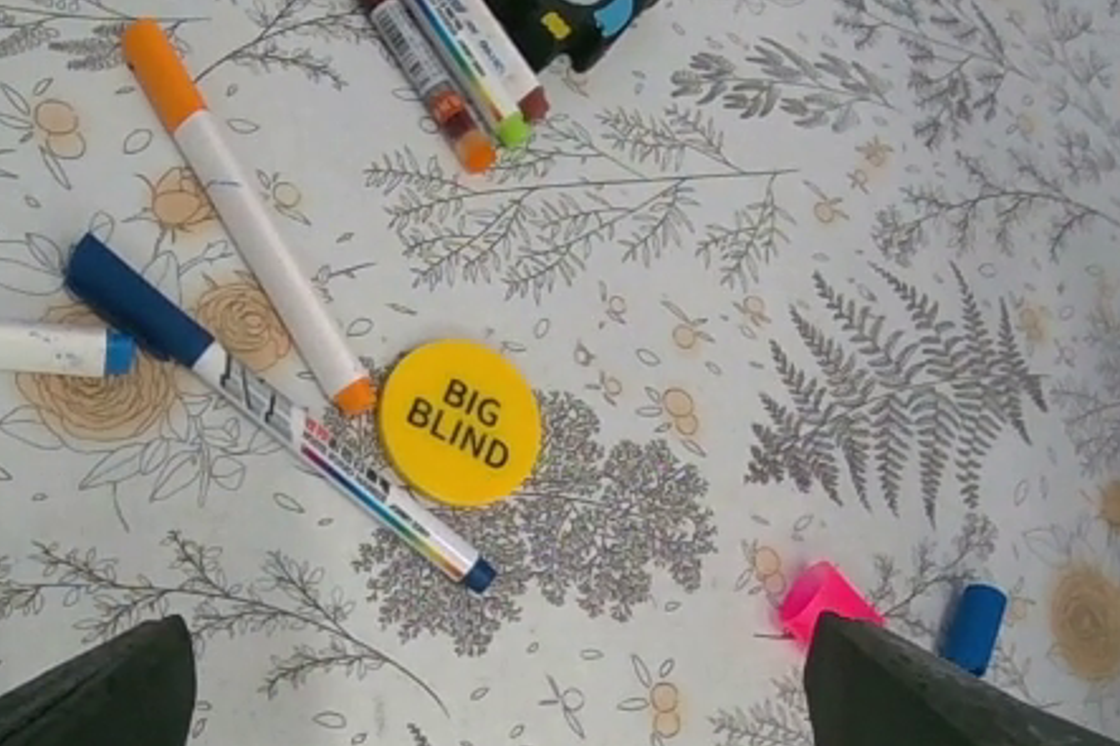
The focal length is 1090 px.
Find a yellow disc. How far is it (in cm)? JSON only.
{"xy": [453, 408], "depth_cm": 31.7}
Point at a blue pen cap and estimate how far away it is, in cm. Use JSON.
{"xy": [982, 603], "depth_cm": 38.3}
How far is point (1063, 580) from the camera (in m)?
0.418
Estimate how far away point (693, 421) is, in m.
0.360
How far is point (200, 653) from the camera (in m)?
0.278
